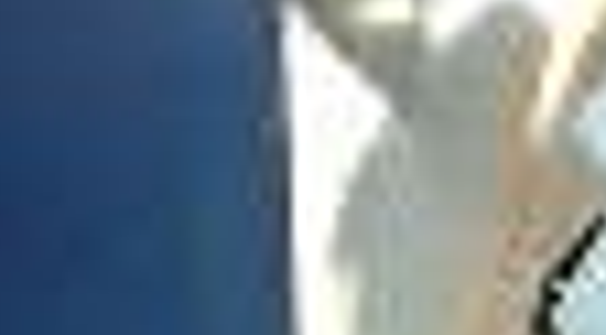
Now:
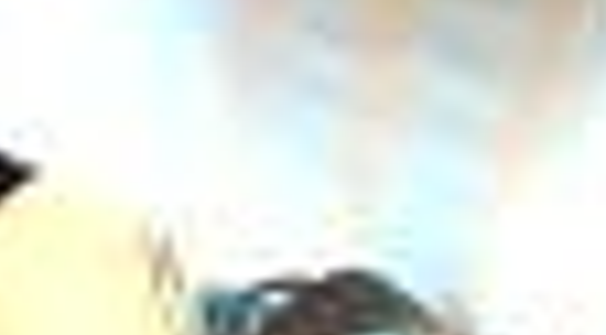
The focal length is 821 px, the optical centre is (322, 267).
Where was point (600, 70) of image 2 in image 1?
out of view
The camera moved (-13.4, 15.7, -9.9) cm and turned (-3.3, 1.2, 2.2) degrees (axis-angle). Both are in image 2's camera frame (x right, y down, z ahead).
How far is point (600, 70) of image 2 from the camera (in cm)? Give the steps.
Same point in image 1: out of view, so can't triangulate
Estimated depth ≈ 29.9 cm
